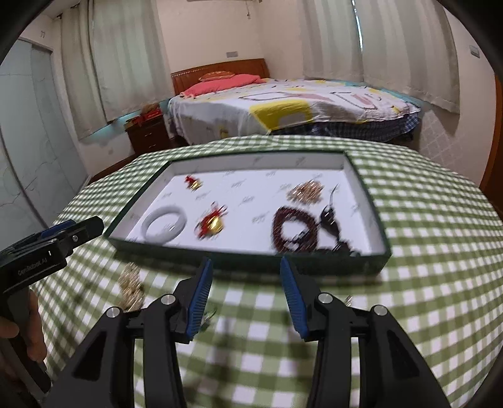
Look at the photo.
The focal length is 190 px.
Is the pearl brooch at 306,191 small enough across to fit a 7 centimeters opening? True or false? true
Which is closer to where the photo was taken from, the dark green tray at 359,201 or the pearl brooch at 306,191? The closer one is the dark green tray.
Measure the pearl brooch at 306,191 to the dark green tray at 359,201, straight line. approx 7.3 centimeters
